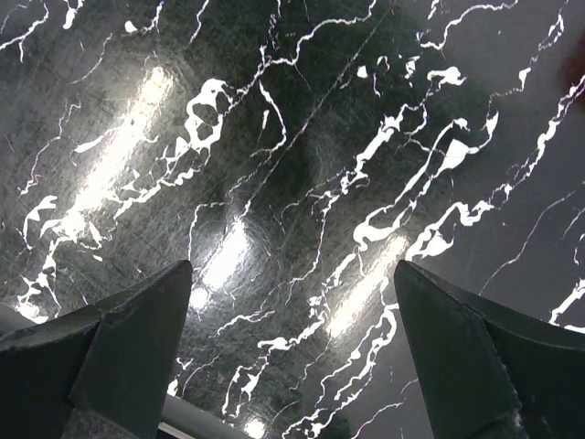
The distance between the lens and the spot at pixel (x=473, y=283) is 25.5 cm.
In this image, the depth of the spot at pixel (x=305, y=238) is roughly 23.9 cm.
The distance from the camera to the spot at pixel (x=418, y=262) exceeds that to the spot at pixel (x=520, y=335) by 17.5 cm.
